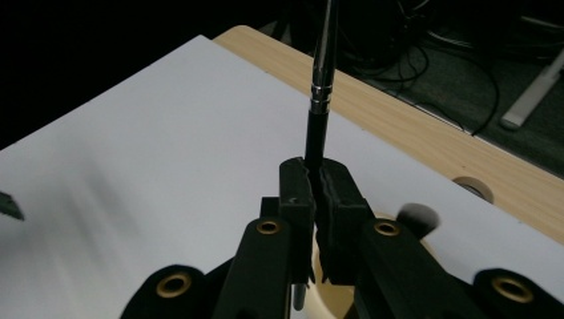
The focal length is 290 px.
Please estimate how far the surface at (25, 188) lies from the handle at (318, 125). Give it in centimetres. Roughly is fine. 51 cm
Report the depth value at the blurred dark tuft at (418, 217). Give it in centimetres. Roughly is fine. 19 cm
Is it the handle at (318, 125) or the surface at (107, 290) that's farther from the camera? The surface at (107, 290)
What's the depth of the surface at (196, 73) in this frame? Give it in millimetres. 513 mm
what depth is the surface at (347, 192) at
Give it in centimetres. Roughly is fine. 8 cm
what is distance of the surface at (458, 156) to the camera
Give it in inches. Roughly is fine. 15 in
